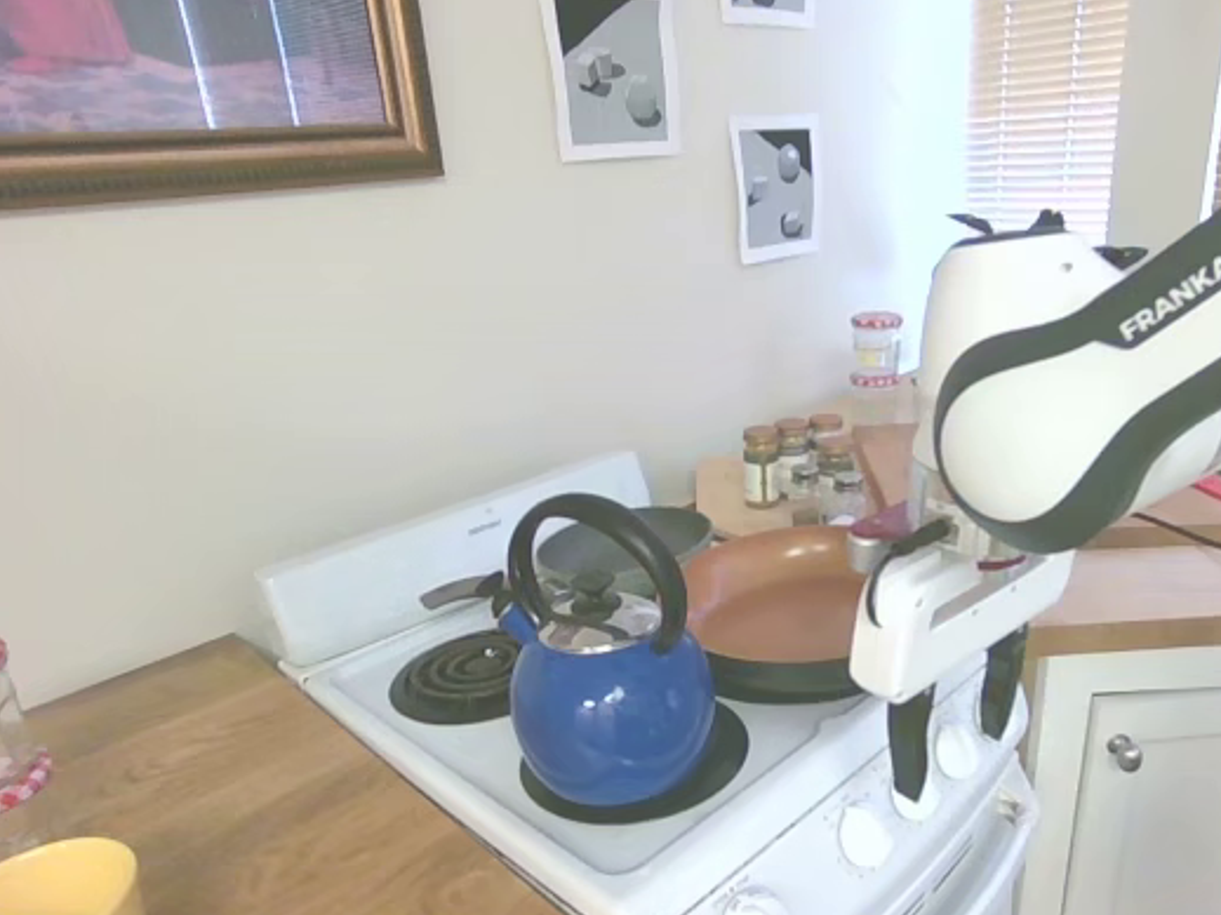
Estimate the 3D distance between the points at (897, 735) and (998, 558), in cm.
13.4
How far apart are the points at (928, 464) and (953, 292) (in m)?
0.10
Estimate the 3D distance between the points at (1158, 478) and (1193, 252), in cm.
10.2
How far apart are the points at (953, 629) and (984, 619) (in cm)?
3.3
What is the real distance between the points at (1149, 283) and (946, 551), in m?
0.22
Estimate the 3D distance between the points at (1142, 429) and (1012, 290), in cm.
14.4
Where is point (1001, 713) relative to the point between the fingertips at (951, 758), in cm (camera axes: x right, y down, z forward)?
3.7, -2.9, 0.8
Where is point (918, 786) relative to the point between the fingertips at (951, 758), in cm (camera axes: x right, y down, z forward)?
-3.2, 0.9, -3.6
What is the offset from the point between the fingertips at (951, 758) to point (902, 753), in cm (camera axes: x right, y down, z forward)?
-4.3, -1.3, -3.8
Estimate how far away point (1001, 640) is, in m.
0.63
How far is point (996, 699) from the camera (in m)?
0.64
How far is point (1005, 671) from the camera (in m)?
0.63
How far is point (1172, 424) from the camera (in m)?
0.35
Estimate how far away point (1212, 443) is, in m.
0.42
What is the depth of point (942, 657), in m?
0.55
